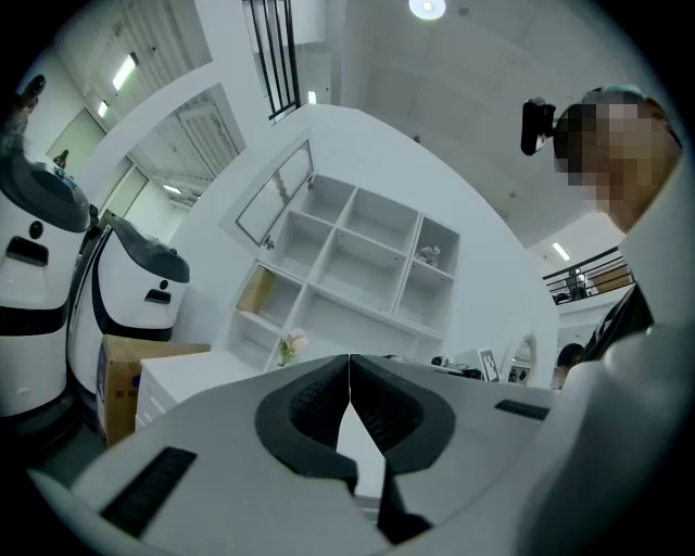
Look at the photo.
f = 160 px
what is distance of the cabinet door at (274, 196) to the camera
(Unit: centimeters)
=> I'd estimate 66.3 cm.
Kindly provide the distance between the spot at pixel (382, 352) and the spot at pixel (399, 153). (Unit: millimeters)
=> Roughly 1836 mm in a straight line.
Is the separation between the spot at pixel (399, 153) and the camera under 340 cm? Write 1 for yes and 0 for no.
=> 1
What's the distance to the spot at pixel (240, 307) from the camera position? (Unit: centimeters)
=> The depth is 68.4 cm.
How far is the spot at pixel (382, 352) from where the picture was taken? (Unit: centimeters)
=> 89.9 cm or so.
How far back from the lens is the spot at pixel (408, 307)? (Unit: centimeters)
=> Roughly 96.8 cm.
